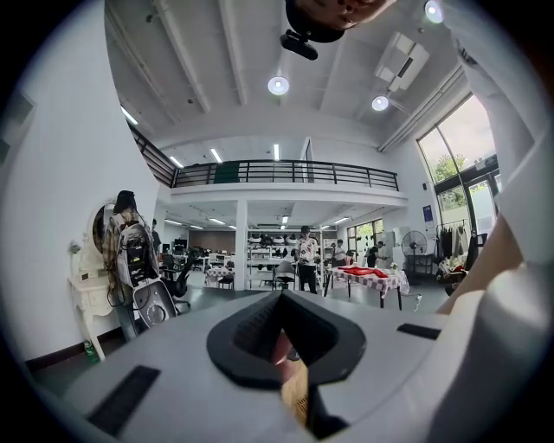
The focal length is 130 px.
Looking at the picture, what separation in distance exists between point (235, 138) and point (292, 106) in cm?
243.8

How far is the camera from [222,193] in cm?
323.4

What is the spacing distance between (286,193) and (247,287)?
258.0 centimetres

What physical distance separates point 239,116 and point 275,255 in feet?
15.815

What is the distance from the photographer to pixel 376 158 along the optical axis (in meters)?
3.696

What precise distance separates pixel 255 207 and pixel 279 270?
2.211 m

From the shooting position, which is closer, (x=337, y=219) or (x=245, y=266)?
(x=245, y=266)

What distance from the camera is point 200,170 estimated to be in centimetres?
353.0

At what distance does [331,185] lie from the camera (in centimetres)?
319.7

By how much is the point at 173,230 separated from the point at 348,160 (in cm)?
793.0

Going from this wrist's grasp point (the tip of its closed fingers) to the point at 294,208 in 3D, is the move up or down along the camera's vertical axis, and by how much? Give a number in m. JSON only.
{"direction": "up", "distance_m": 0.516}

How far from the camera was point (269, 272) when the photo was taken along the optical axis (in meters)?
3.275

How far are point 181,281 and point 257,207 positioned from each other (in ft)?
9.856

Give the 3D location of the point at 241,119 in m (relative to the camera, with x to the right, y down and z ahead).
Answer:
(-1.245, -3.546, 3.678)

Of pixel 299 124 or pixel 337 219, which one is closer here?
pixel 299 124

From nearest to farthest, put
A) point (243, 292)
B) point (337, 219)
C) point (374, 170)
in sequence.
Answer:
point (243, 292)
point (374, 170)
point (337, 219)

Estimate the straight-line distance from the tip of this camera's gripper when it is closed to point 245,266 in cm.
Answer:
324.2

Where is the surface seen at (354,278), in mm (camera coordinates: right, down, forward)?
(1045, 746, 1552)

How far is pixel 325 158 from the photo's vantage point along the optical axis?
371.5cm

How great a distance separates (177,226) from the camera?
222.60 inches

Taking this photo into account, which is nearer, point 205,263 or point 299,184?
point 299,184

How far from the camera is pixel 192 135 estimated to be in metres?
3.679

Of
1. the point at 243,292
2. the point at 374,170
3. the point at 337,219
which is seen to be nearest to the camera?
the point at 243,292

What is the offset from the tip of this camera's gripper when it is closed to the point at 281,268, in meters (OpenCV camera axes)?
(0.084, 0.948, 2.686)

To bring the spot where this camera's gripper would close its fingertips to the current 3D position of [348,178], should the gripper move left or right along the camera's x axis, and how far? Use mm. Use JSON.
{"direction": "right", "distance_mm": 2105}

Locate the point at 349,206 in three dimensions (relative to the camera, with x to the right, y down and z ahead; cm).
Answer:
(225.3, -54.1, 378.8)

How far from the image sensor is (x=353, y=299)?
2186mm
